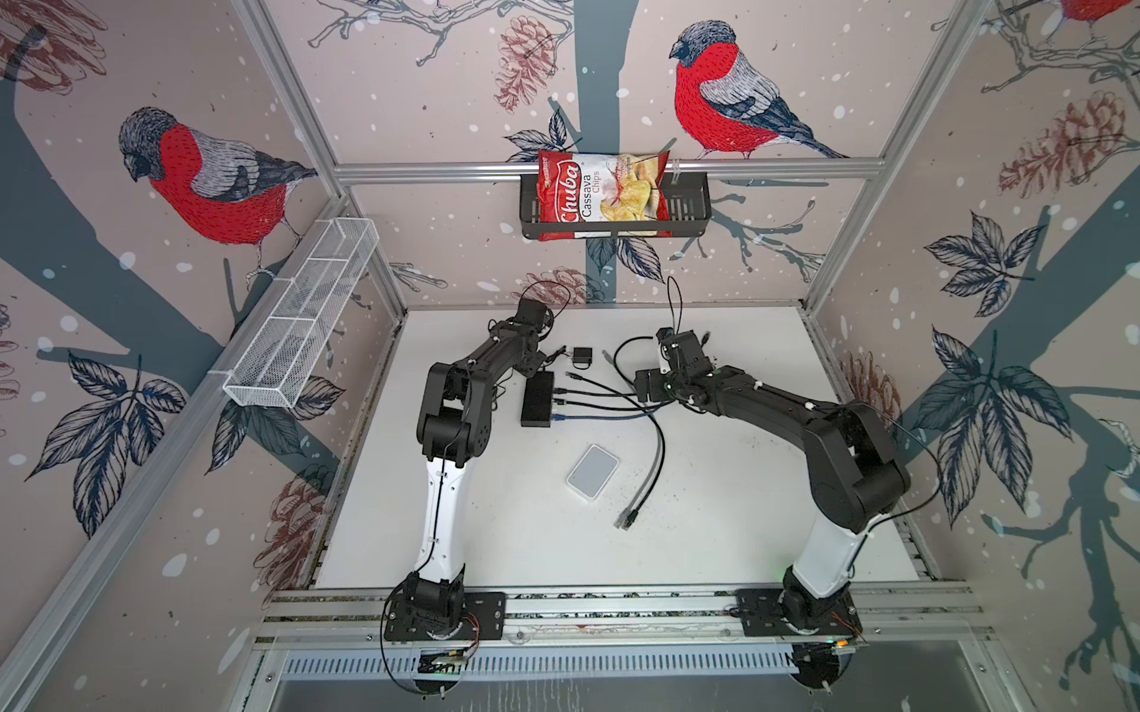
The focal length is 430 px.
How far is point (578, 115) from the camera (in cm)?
91.5
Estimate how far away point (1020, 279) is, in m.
0.665
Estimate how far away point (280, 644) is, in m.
0.725
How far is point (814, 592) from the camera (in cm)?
62.5
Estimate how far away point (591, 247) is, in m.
1.163
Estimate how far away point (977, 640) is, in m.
0.720
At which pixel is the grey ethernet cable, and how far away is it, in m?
(619, 515), 0.856 m
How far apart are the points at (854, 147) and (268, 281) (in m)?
1.208
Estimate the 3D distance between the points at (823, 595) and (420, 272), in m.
1.144
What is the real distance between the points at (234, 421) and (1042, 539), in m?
1.267
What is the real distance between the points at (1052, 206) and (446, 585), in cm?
103.4
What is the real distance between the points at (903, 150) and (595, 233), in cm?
67.5
